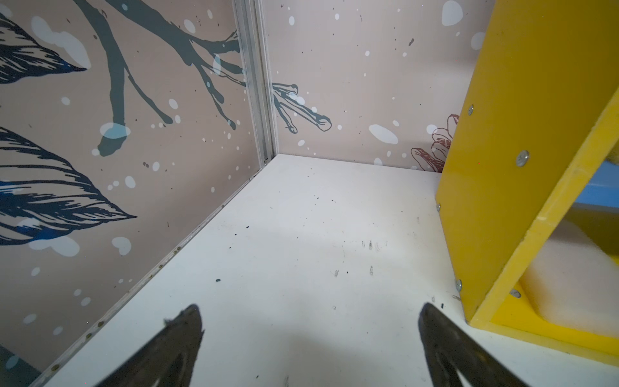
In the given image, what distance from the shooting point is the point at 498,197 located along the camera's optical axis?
17.4cm

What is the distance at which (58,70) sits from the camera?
8.17 inches

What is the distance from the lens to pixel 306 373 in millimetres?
174

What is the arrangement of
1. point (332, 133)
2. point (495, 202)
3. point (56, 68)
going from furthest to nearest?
point (332, 133) > point (56, 68) > point (495, 202)

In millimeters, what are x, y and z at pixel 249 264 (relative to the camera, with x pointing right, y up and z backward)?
(-71, -85, -263)

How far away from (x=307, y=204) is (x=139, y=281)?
260 mm

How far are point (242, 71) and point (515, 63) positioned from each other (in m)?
0.431

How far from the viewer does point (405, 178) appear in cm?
40.6

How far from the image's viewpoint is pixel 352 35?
1.316ft

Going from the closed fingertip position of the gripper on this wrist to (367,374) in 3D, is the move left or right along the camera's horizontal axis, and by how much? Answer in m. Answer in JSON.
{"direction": "right", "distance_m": 0.047}

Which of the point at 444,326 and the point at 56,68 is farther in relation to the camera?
the point at 56,68

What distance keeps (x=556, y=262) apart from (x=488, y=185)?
9.5 cm

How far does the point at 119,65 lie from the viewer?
25.2 centimetres

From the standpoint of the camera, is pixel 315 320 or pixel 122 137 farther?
pixel 122 137

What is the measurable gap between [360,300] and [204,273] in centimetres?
17.9

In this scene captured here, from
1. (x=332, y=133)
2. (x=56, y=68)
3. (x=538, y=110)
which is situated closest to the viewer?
(x=538, y=110)

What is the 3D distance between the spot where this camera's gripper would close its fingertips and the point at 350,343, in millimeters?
128

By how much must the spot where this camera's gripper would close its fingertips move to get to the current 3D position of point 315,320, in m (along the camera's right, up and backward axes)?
(0.007, -0.066, -0.113)

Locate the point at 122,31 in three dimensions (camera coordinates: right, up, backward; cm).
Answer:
(-21.4, 17.0, -25.1)

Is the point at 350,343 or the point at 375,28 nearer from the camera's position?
the point at 350,343

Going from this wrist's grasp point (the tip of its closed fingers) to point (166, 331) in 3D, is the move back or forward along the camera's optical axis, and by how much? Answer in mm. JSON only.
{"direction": "back", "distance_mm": 18}

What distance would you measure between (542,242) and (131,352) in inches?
12.78

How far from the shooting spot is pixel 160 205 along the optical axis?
1.059 ft

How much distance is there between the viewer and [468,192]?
0.758 feet

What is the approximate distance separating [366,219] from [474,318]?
157 millimetres

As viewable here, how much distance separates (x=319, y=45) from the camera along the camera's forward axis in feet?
1.394

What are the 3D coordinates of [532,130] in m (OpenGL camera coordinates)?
(0.149, 0.036, -0.144)
